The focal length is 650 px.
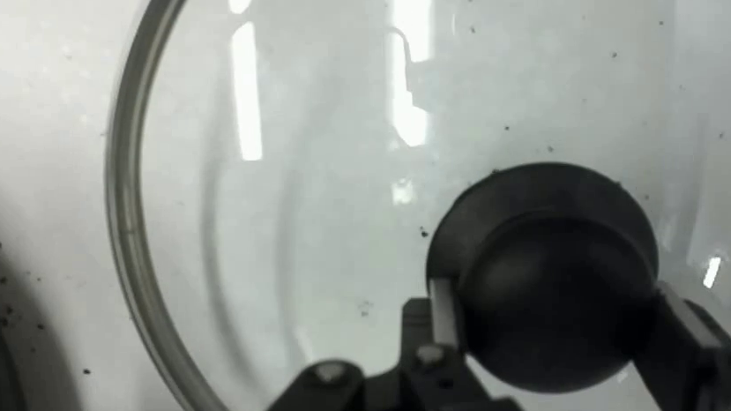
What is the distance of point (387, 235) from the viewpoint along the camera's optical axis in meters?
0.235

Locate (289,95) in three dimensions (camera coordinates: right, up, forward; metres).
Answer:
(-0.027, 0.039, 0.239)

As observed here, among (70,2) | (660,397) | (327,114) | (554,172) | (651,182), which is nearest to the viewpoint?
(660,397)

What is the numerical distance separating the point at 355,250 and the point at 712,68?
0.445ft

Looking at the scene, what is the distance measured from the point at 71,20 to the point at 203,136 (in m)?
0.066

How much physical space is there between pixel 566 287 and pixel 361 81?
117 millimetres

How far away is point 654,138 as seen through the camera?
210 millimetres

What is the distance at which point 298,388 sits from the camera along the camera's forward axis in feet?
0.372

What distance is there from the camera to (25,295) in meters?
0.273

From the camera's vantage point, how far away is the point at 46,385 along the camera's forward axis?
27.5 centimetres

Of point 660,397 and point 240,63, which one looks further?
point 240,63

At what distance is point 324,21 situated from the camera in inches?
9.22

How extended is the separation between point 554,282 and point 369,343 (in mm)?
109

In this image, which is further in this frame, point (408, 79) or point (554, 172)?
point (408, 79)

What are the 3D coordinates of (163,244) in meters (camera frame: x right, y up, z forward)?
(-0.077, -0.015, 0.256)

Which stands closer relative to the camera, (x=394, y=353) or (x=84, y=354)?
(x=394, y=353)

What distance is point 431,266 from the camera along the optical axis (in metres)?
0.172

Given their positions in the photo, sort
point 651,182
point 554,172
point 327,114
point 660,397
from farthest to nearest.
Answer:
point 327,114, point 651,182, point 554,172, point 660,397

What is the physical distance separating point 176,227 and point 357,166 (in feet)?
0.245

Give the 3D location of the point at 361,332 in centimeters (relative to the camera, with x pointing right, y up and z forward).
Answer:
(-0.1, -4.7, 24.1)

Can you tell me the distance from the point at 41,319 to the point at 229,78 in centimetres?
12.6

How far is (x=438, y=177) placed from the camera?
0.750ft

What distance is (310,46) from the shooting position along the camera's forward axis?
236 mm
